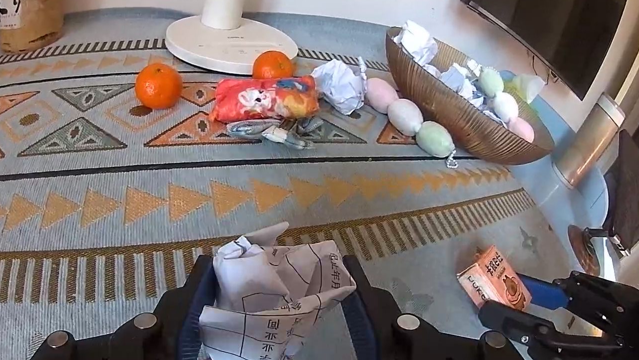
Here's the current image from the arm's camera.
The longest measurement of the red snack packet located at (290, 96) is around 7.8 cm.
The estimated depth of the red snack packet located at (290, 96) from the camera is 21.9 cm.
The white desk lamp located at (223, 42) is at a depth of 31.1 cm.
